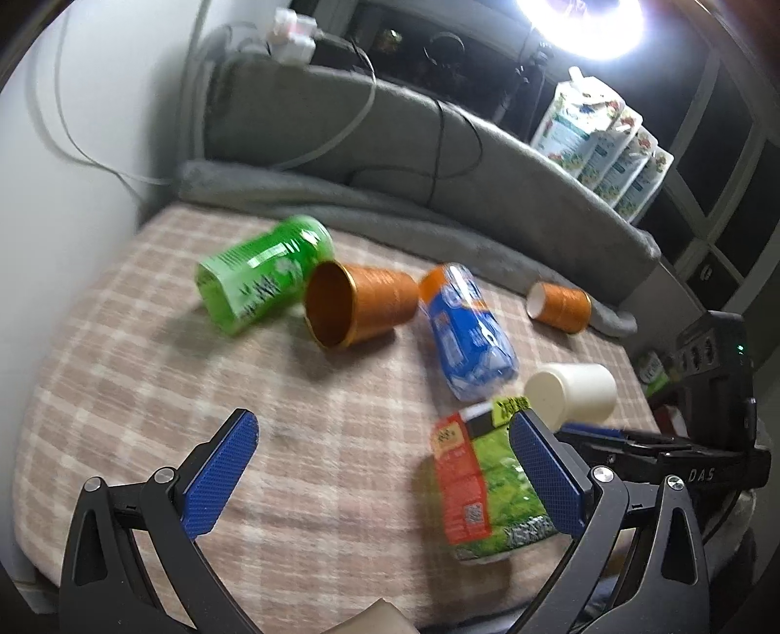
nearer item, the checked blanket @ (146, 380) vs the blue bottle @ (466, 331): checked blanket
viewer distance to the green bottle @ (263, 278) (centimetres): 20.6
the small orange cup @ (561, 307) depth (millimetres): 362
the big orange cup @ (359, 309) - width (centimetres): 5.9
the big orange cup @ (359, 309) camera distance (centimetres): 20.8
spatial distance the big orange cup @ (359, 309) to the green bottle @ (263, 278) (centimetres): 7.4
